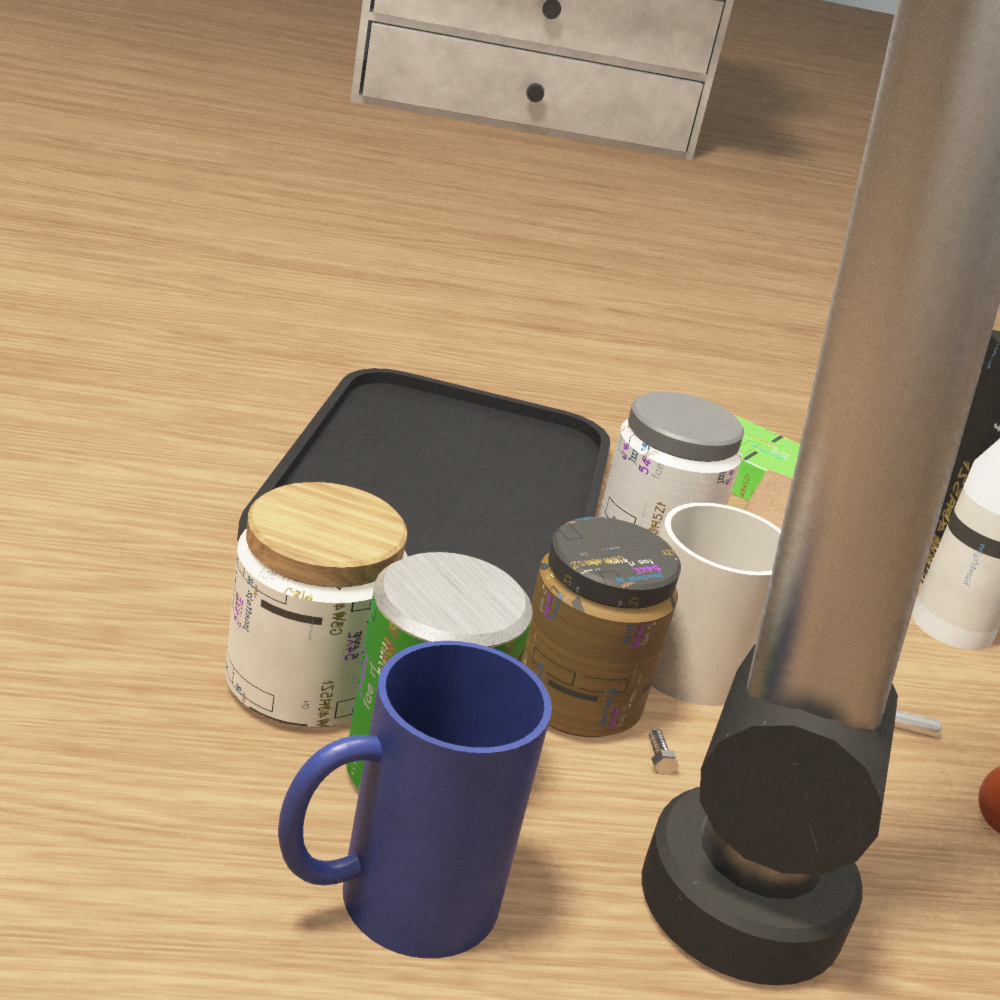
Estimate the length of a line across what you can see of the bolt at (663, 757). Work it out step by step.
True size ~ 2.7 cm
Edge pixels: (654, 729), (669, 774)
Apparent size = sqrt((669 - 654)**2 + (774 - 729)**2) = 47 px
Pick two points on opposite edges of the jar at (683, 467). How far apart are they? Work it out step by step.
True size ~ 8.1 cm
Edge pixels: (615, 448), (733, 482)
Apparent size = sqrt((733 - 615)**2 + (482 - 448)**2) = 123 px
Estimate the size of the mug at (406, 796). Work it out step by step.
True size ~ 12.9 cm
Edge pixels: (369, 937), (447, 641)
Apparent size = sqrt((447 - 369)**2 + (937 - 641)**2) = 306 px
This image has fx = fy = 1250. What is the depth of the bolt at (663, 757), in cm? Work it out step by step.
Distance from the camera = focal length * true size / apparent size = 1250 * 2.7 / 47 = 71.8 cm
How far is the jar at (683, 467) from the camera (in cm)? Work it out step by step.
Distance from the camera = focal length * true size / apparent size = 1250 * 8.1 / 123 = 82.3 cm
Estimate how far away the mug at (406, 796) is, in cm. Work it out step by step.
Distance from the camera = focal length * true size / apparent size = 1250 * 12.9 / 306 = 52.7 cm
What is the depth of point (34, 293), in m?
1.049
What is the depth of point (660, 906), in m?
0.561
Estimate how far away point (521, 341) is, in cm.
116.0
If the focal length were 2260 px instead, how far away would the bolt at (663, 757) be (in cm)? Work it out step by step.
Distance from the camera = focal length * true size / apparent size = 2260 * 2.7 / 47 = 129.8 cm
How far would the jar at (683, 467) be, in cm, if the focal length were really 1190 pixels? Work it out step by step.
Distance from the camera = focal length * true size / apparent size = 1190 * 8.1 / 123 = 78.4 cm
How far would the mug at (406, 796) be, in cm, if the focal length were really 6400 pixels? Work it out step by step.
Distance from the camera = focal length * true size / apparent size = 6400 * 12.9 / 306 = 269.8 cm
